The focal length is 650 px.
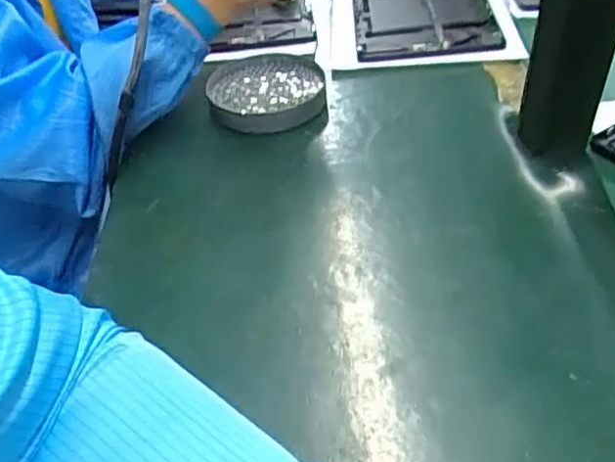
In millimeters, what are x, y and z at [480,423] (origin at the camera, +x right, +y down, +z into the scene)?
(98, 109, 368)

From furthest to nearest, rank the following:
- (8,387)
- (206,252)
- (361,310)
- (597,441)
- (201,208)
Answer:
(201,208) > (206,252) > (361,310) > (597,441) > (8,387)

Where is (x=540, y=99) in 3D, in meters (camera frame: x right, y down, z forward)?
(0.185, -0.105, 0.516)

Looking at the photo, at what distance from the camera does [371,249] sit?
1.566ft

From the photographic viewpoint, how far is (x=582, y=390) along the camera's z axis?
0.377 m

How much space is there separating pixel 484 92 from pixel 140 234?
0.341 meters

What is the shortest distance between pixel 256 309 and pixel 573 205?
10.04 inches

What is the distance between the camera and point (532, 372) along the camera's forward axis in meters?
0.391

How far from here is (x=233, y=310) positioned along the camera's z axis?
0.454 metres

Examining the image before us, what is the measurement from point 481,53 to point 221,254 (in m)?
0.367

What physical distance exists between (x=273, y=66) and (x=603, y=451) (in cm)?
47.2

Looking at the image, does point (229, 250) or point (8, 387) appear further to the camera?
point (229, 250)

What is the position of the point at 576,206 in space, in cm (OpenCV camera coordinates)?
(20.6, -1.9, 49.6)

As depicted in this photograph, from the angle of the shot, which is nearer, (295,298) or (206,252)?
(295,298)

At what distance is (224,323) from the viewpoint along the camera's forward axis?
0.445 m

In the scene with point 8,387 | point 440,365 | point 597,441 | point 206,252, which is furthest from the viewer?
point 206,252

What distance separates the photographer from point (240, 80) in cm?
65.5

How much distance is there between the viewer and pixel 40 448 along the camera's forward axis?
0.936 feet

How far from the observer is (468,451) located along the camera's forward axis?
0.356 meters

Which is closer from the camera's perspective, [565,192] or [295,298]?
[295,298]

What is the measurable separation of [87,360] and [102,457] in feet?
0.158

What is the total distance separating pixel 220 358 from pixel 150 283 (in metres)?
0.095

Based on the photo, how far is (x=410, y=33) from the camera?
0.723m
